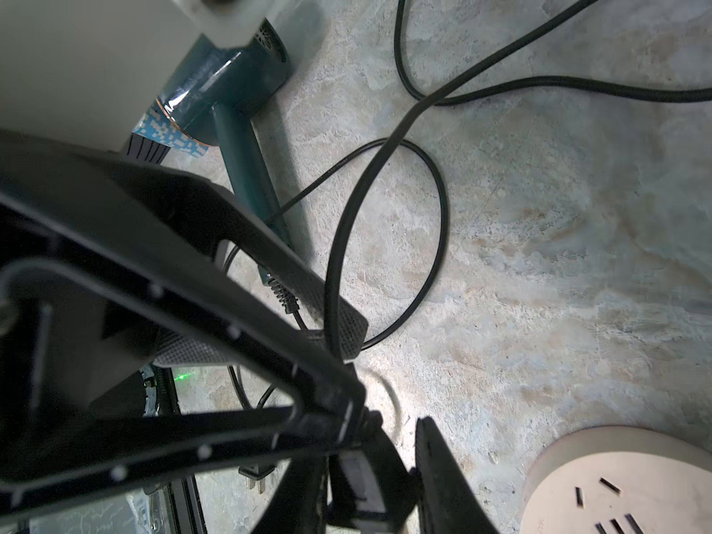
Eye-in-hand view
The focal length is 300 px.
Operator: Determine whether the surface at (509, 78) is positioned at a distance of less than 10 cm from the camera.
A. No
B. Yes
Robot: A
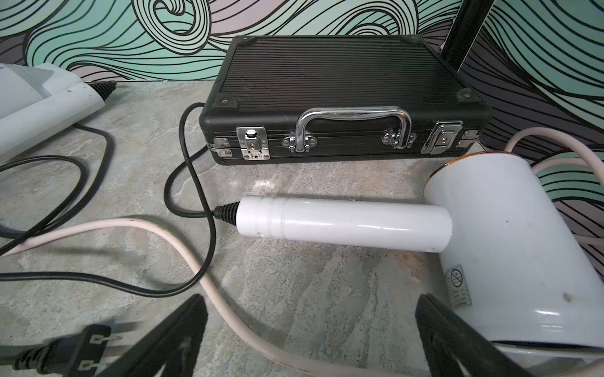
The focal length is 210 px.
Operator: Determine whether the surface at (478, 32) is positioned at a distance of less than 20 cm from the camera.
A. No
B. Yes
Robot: A
